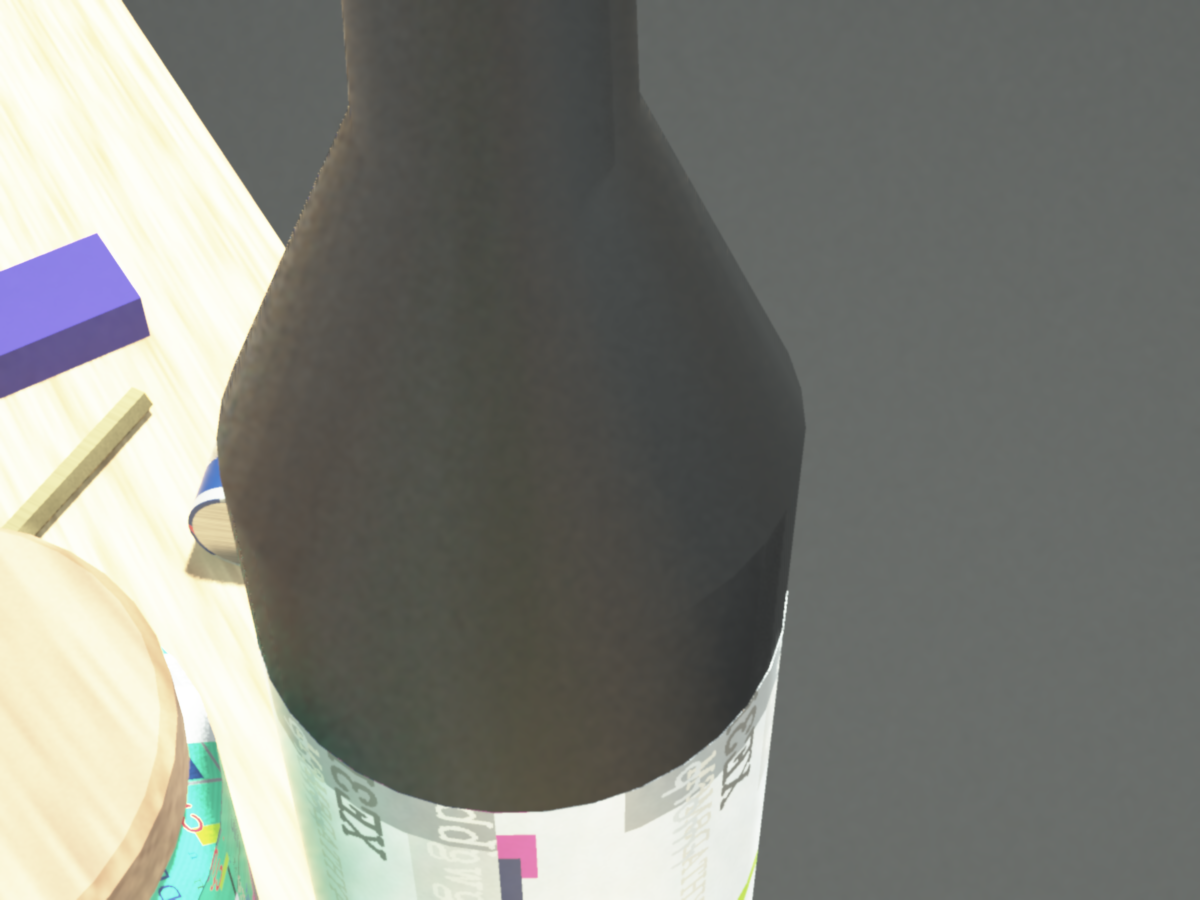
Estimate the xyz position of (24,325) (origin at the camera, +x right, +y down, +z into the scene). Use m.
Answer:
(-0.145, -0.031, 0.511)

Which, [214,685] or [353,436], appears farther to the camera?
[214,685]

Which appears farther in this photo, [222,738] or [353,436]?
[222,738]

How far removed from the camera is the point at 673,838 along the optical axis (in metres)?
0.285

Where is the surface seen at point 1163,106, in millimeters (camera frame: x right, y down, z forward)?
(418, -255, 1509)

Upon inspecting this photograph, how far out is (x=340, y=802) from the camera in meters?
0.282

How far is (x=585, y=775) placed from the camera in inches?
10.30

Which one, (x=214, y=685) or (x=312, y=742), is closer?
(x=312, y=742)

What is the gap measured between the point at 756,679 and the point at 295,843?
7.33 inches

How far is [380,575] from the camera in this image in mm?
237

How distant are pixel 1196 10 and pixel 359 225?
4.857ft

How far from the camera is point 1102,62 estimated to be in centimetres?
154.2

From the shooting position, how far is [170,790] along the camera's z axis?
0.272m

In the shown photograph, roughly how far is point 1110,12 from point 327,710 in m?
1.436

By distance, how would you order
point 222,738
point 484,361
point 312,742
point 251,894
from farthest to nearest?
point 222,738 > point 251,894 > point 312,742 > point 484,361

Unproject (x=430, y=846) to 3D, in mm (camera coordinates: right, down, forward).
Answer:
(-23, 54, 277)

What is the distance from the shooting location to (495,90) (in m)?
0.203

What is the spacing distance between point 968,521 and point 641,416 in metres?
1.052

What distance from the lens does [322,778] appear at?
281 millimetres

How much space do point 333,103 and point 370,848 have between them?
4.190ft

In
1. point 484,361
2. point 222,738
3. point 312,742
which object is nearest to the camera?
point 484,361

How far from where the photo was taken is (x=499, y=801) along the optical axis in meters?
0.264

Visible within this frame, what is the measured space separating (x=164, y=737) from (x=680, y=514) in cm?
8.3
